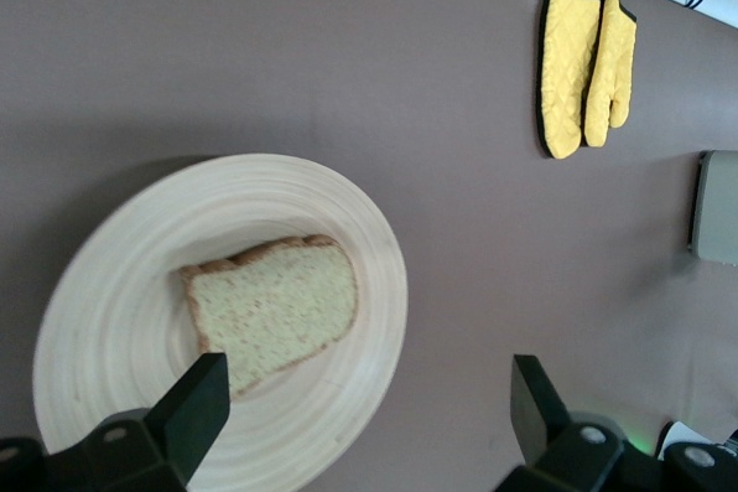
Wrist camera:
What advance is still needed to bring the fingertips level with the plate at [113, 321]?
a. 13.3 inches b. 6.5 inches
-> b. 6.5 inches
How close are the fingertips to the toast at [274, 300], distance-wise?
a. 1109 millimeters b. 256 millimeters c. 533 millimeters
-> b. 256 millimeters
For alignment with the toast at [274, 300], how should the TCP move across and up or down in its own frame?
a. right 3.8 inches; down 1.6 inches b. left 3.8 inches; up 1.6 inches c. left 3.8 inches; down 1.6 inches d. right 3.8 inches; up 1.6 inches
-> c. left 3.8 inches; down 1.6 inches
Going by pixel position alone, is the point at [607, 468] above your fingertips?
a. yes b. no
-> b. no
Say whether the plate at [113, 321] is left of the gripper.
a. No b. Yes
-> b. Yes
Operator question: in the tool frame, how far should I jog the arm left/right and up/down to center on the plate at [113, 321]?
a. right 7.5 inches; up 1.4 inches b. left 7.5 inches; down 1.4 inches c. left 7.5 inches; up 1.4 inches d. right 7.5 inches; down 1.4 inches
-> b. left 7.5 inches; down 1.4 inches
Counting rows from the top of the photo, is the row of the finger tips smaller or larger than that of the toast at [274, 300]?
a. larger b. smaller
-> a. larger
